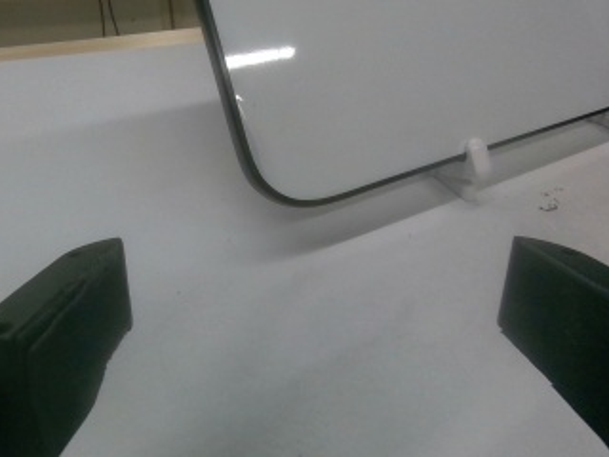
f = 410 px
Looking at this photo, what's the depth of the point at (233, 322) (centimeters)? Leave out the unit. 18.1
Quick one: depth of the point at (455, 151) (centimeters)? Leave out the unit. 23.6
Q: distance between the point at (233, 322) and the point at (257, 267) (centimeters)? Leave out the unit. 3.3
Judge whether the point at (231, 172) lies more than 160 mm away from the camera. yes
